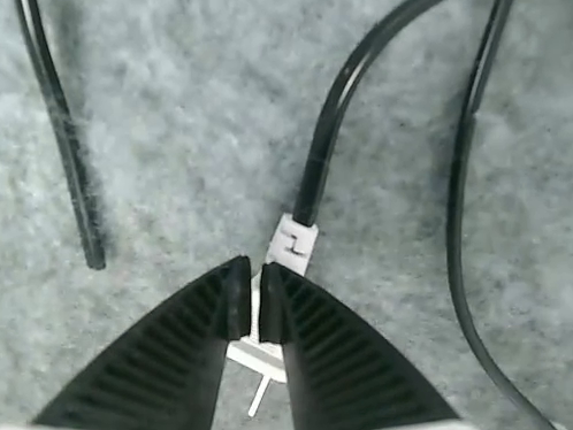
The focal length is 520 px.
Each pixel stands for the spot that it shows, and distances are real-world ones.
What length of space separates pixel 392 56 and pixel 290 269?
55mm

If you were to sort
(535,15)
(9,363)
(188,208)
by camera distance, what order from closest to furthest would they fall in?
(535,15) < (188,208) < (9,363)

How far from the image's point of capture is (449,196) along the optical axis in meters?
0.124

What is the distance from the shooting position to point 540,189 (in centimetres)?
12.6

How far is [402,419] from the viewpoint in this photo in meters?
0.085

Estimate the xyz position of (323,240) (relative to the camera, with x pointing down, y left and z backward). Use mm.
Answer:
(7, -9, -133)

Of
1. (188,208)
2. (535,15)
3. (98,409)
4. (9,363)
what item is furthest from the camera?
(9,363)

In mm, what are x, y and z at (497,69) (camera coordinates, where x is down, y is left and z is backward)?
(-31, -45, -111)

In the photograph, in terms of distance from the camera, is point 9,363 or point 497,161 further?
point 9,363

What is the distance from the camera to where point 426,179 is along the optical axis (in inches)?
4.89

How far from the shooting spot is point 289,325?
0.357 ft

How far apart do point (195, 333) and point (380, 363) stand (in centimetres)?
3.6

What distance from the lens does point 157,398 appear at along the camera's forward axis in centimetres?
8.8

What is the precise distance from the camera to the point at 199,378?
95 mm

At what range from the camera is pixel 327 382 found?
93 mm

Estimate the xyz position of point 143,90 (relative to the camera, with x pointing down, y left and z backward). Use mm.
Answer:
(-27, 31, -113)

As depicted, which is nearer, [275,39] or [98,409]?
[98,409]

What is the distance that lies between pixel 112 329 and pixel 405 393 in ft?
0.299

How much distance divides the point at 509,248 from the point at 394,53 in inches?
2.37

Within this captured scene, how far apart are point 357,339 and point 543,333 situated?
7.5cm

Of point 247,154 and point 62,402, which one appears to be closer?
point 62,402

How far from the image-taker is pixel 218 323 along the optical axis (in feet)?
0.361

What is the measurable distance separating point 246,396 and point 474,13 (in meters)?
0.122
